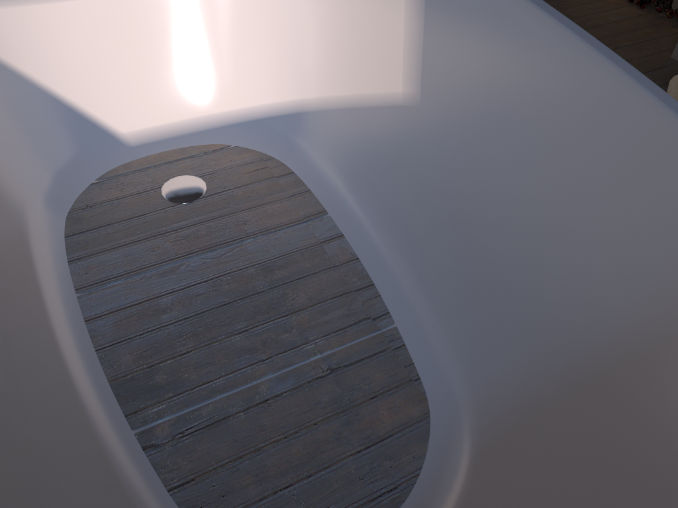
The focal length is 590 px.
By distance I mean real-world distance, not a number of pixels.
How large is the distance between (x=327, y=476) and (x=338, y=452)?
2.0 inches

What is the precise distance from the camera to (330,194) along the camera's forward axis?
1613mm

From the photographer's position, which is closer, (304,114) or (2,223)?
(2,223)

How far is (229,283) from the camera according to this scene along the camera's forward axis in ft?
4.59

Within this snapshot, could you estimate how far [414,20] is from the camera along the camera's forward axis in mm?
1293

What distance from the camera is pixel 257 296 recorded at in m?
1.38

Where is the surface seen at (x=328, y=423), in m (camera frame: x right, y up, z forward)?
(-0.02, -0.34, 1.17)

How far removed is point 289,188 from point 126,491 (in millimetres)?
895

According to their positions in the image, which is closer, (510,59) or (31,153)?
(510,59)

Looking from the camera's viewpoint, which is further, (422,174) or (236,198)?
(236,198)

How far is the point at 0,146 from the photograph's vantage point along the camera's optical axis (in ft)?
4.76

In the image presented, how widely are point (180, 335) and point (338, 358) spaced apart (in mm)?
351

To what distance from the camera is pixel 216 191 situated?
1.62m

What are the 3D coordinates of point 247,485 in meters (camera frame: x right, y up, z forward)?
(-0.17, -0.42, 1.07)

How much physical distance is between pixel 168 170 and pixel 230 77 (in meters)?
0.34

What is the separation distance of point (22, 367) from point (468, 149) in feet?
3.07

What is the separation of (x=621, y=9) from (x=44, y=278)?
8.28 ft

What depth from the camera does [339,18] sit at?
152 centimetres

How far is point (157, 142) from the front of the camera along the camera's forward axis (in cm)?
174

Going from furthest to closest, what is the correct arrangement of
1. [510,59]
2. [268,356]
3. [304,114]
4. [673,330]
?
[304,114] → [268,356] → [510,59] → [673,330]

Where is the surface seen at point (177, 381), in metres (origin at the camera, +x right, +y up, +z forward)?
(-0.33, -0.26, 1.21)

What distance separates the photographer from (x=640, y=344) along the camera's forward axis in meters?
0.83

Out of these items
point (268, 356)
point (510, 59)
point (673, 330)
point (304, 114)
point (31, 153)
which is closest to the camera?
point (673, 330)
